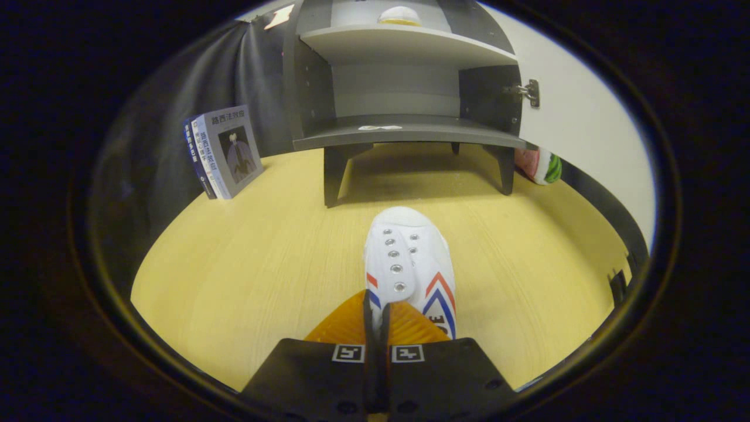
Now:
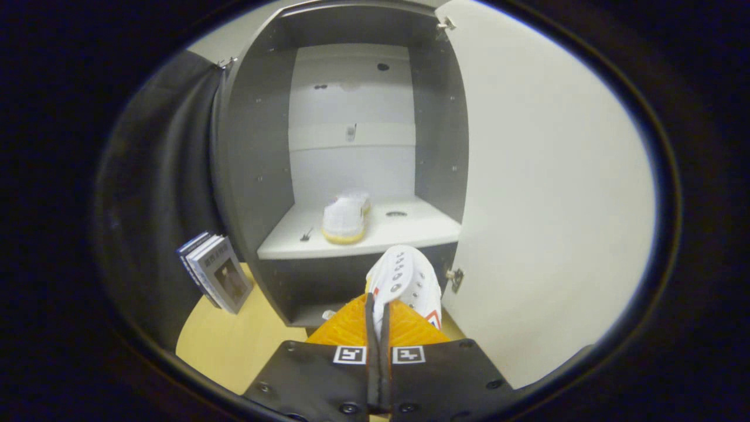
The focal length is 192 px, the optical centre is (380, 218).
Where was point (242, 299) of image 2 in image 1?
[247, 180]
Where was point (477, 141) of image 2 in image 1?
out of view
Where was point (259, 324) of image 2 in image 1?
[257, 199]
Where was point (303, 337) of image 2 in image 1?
[315, 201]
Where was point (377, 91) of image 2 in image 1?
out of view
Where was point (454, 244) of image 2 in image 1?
[512, 67]
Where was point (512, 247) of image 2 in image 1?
out of view
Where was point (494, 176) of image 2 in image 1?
out of view
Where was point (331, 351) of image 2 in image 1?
on the gripper
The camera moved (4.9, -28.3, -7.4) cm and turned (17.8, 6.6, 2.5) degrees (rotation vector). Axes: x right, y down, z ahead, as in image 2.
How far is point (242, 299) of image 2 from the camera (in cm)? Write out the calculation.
In image 1: (247, 180)
Lens distortion: too large to triangulate
Depth ≈ 46.2 cm
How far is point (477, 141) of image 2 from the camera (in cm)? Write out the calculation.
In image 1: out of view, so can't triangulate
Depth ≈ 23.3 cm
